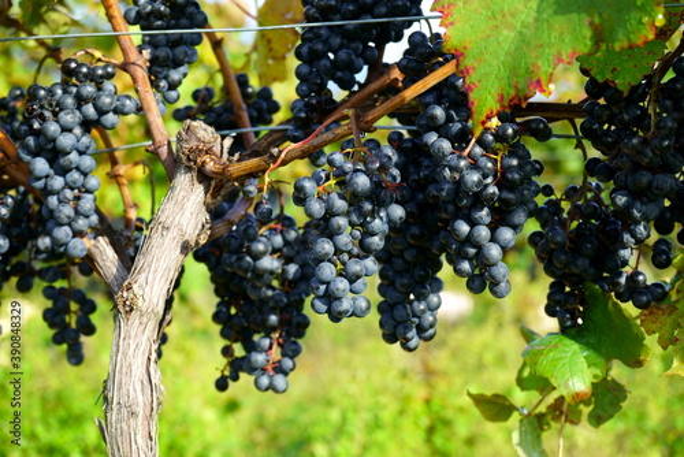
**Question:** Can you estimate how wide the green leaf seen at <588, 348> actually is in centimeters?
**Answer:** ~7.6 cm.

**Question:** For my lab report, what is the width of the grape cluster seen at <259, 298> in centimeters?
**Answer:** ~7.2 cm.

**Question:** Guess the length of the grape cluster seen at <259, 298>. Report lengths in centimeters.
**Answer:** ~14.3 cm.

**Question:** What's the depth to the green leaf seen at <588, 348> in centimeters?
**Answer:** ~80.5 cm.

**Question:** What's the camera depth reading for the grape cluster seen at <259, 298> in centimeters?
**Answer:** ~92.1 cm.

